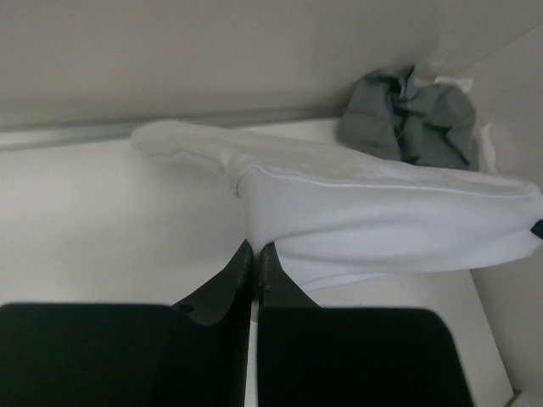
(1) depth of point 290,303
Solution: approx. 7.9 centimetres
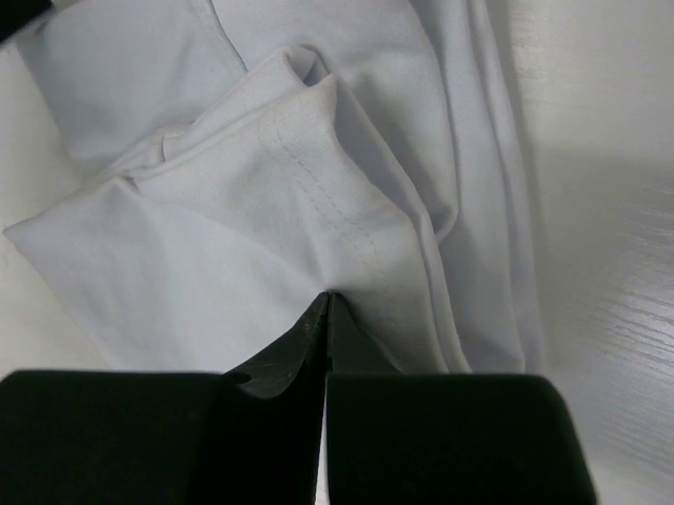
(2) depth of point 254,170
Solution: approx. 12.5 centimetres
